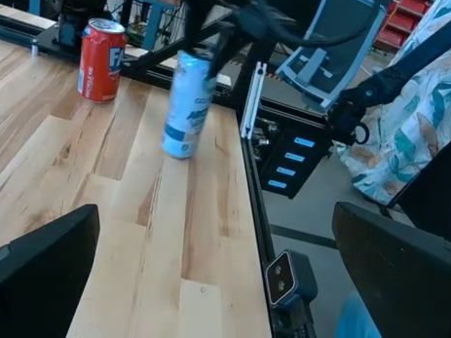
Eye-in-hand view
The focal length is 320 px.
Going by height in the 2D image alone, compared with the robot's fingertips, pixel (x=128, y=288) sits lower.
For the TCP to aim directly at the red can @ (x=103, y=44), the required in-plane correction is 14 centimetres to the left and 7 centimetres up.
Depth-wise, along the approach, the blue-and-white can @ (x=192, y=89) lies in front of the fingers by 32 centimetres.
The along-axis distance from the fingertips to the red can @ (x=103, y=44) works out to 41 centimetres.
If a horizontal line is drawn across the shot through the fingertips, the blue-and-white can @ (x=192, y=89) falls above it.
